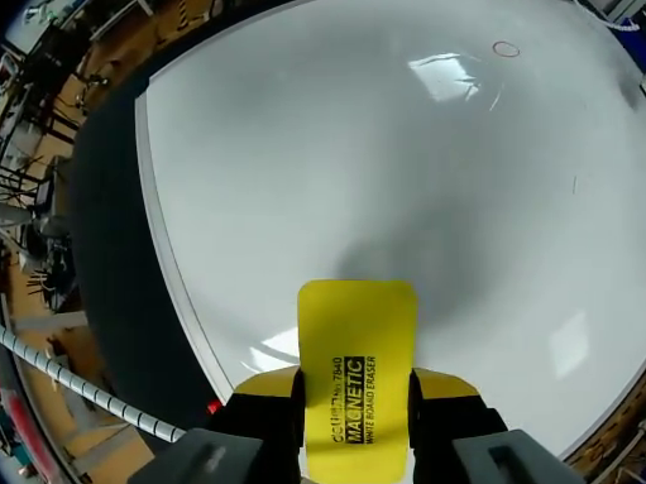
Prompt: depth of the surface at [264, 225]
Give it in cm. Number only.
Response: 17.9

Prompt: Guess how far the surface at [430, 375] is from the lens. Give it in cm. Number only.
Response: 8.5

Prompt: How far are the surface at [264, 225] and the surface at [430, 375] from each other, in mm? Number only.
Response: 138

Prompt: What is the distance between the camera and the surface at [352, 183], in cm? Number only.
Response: 17.5

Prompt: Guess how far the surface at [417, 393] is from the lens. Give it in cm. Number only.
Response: 7.8

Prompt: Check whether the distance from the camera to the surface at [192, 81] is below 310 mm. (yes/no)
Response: yes

